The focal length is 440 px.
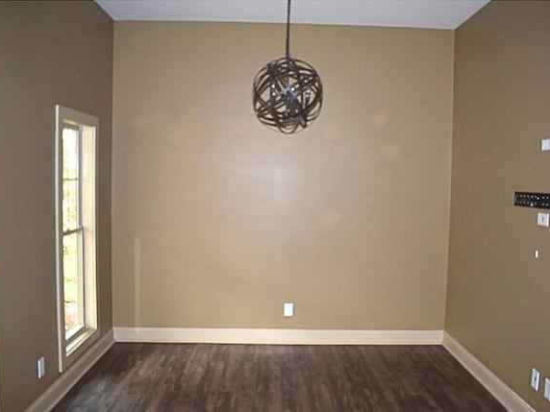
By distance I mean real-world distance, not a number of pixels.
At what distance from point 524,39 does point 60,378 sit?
3974 mm

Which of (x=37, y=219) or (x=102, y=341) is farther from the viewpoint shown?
(x=102, y=341)

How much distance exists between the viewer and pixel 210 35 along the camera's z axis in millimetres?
4053

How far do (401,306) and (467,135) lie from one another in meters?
1.71

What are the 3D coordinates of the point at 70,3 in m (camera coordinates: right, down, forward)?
(-1.47, -1.46, 3.16)

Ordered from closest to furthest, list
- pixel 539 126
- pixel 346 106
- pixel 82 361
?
1. pixel 539 126
2. pixel 82 361
3. pixel 346 106

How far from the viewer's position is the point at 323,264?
13.7 feet

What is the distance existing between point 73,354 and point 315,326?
2108 mm

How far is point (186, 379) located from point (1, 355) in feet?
4.62

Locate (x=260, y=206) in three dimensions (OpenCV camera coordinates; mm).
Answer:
(-141, 0, 4136)

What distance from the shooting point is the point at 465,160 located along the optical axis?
3.83m

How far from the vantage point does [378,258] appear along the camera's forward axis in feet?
13.7

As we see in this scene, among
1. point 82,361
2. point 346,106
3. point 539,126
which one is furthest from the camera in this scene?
point 346,106

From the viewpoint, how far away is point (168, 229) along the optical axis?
13.6 ft

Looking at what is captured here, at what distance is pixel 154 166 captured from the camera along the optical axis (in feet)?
13.5

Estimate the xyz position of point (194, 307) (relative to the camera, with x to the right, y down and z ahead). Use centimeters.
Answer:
(-77, 98, 418)

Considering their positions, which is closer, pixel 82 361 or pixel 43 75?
pixel 43 75

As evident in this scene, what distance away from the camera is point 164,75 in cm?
407

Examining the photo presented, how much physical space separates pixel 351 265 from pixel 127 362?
217cm

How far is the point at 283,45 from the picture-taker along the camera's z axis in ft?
13.3

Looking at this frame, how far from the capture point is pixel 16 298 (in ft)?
8.36

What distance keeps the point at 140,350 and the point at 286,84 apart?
9.46 feet
